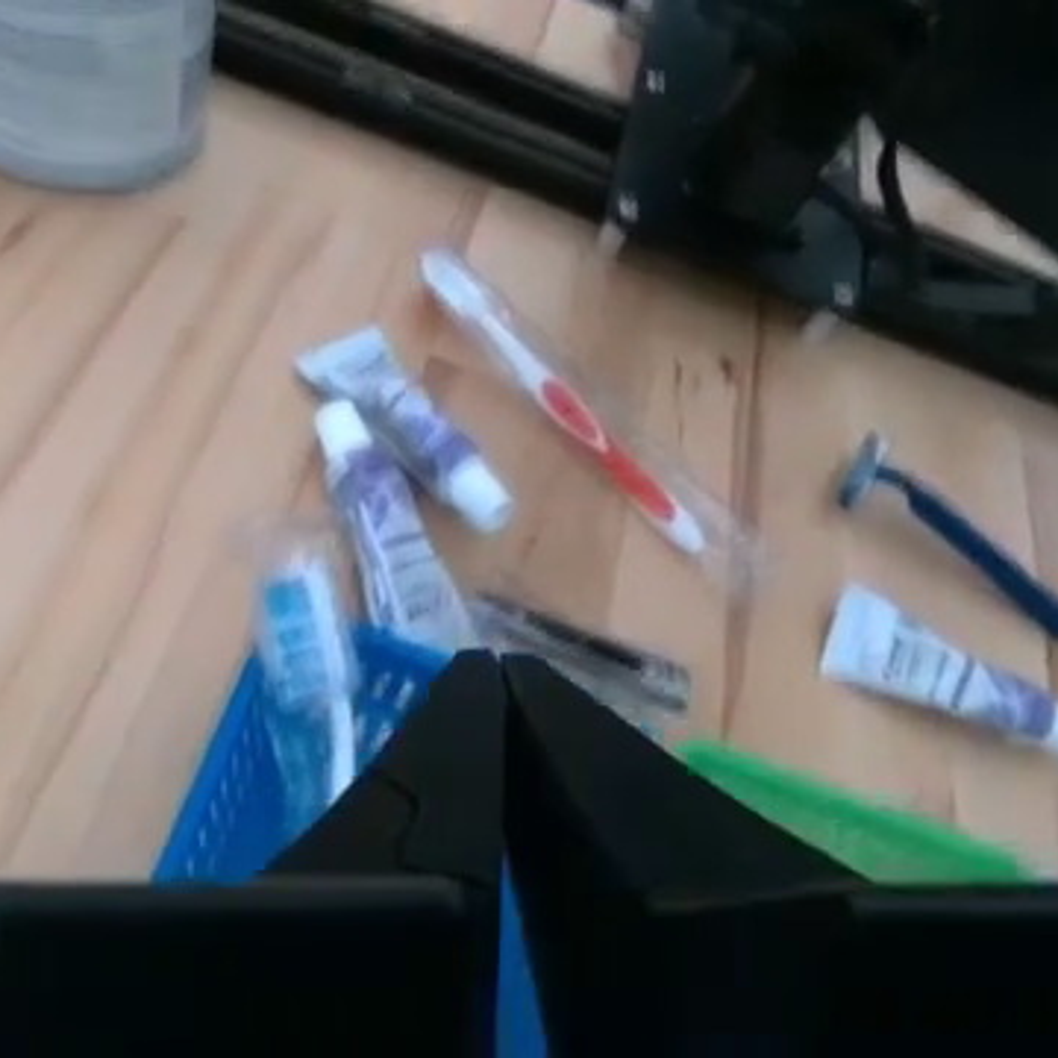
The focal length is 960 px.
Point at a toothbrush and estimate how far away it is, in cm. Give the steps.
Location: (459, 292)
Edges: (425, 253), (706, 549)
Size in the image = √((706 − 425)² + (549 − 253)²) = 408 px
True size ≈ 16.2 cm
Distance from the camera = focal length × true size ÷ size in the image = 960 × 16.2 ÷ 408 = 38.1 cm
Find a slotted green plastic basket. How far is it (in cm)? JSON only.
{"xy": [897, 847], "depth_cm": 27.0}
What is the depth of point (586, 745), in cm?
8.0
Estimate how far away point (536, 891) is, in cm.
8.5
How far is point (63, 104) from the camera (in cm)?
34.5
